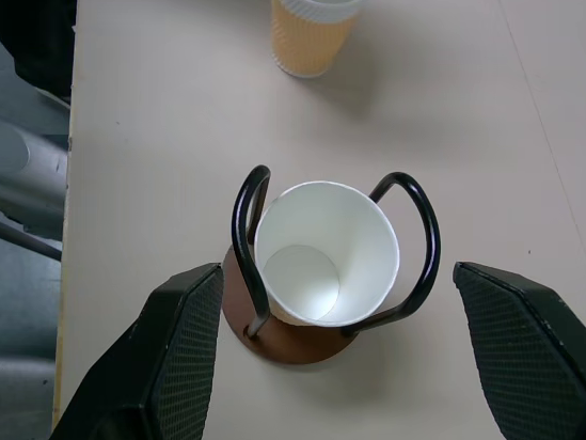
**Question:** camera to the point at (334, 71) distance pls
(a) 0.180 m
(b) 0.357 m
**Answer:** (b) 0.357 m

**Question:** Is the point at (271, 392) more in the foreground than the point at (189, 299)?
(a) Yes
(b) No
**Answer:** (b) No

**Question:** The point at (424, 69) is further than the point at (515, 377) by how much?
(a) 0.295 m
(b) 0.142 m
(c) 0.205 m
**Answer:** (a) 0.295 m

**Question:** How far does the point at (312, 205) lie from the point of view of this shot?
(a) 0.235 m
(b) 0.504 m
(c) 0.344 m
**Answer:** (a) 0.235 m

